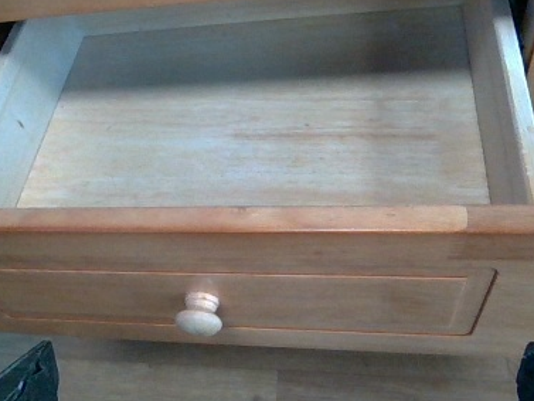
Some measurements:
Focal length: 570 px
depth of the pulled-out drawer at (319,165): 389 millimeters
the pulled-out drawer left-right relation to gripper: Right
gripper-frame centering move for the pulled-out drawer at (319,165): Right 52 millimeters, then down 87 millimeters
